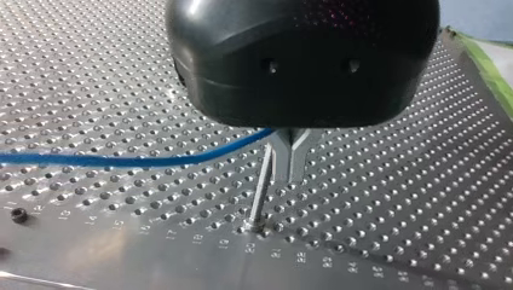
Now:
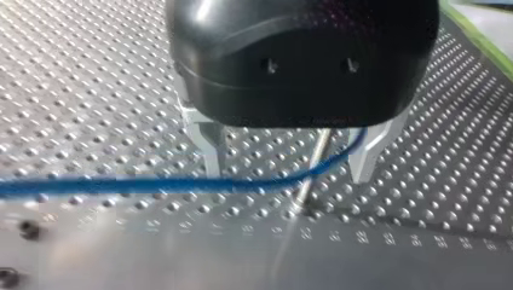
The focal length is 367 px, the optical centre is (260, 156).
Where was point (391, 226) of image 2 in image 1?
[333, 251]
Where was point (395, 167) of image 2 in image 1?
[356, 199]
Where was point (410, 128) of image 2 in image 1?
[386, 164]
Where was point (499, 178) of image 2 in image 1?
[463, 221]
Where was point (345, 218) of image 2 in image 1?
[291, 238]
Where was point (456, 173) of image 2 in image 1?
[419, 211]
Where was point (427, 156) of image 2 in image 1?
[394, 192]
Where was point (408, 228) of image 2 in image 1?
[349, 256]
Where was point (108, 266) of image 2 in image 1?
[72, 252]
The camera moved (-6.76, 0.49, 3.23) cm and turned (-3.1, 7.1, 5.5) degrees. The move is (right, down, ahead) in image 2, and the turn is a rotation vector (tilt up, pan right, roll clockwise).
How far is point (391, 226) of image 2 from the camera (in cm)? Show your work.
Same point in image 1: (333, 251)
Lens distortion: small
Without the rotation = (333, 251) rotated by (3.1, -7.1, -5.5) degrees = (294, 224)
Disparity in x = 294 - 391 = -97 px
Pixels from centre = 294 - 260 = 34 px
Depth = (focal length · move right - pixels from centre · move ahead) / disparity = (367 · (-6.76) - 34 · 3.23) / (-97) = (-2480.92 - 109.82) / (-97) = -2590.74 / (-97) = 26.7 cm
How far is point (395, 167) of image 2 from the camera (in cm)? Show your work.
Same point in image 1: (356, 199)
Lens distortion: small
Without the rotation = (356, 199) rotated by (3.1, -7.1, -5.5) degrees = (311, 171)
Disparity in x = 311 - 395 = -84 px
Pixels from centre = 311 - 260 = 51 px
Depth = (focal length · move right - pixels from centre · move ahead) / disparity = (367 · (-6.76) - 51 · 3.23) / (-84) = (-2480.92 - 164.73) / (-84) = -2645.65 / (-84) = 31.5 cm
